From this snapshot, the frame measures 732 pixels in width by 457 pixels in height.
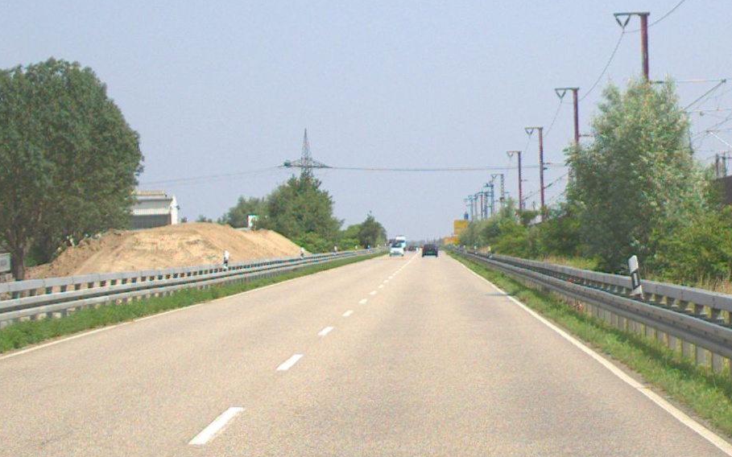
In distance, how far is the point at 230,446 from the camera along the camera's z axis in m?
20.0

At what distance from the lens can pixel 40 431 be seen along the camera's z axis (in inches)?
869

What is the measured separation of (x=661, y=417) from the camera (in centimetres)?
2376

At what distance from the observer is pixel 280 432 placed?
21.9 meters

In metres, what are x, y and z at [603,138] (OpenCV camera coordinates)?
(6.68, -2.50, 77.51)

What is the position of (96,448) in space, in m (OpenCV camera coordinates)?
(-1.95, 1.58, 20.03)

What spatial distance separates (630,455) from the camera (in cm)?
1946

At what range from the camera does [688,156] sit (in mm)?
75424

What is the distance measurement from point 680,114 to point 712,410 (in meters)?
51.5

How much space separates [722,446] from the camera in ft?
66.4

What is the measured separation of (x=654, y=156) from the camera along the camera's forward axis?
7535 cm

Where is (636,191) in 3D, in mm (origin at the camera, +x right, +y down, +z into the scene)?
(7478, -1028, 76198)

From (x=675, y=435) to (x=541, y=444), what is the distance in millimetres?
1527

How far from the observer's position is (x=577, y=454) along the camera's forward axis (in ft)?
64.6

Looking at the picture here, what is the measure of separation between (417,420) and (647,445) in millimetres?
3456
